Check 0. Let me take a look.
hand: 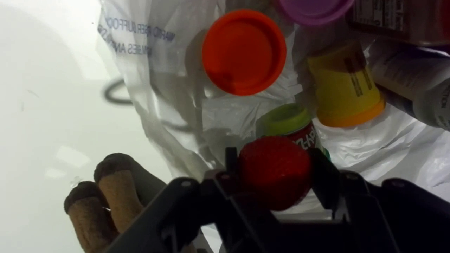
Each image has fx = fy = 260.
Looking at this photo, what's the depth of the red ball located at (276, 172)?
Somewhere near 14 cm.
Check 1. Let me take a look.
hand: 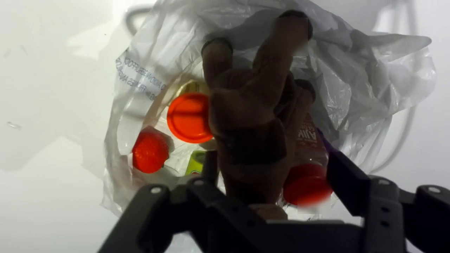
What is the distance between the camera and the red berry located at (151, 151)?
27 cm, roughly.
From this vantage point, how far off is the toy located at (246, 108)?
Looks like 15 cm.
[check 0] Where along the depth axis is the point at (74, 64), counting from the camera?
Estimated at 20 cm.
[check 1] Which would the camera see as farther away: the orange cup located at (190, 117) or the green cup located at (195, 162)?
My answer is the green cup.
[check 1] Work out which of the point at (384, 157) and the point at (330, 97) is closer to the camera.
The point at (330, 97), by the look of it.
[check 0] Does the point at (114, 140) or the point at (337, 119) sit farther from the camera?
Probably the point at (114, 140).
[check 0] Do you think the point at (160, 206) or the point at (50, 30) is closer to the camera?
The point at (160, 206) is closest.
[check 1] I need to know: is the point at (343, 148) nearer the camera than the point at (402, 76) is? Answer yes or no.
No
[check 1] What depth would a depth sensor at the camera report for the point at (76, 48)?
Somewhere near 25 cm.
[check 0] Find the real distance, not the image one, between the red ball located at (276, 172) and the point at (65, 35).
Approximately 18 cm.
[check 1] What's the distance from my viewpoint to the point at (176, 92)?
26 cm.
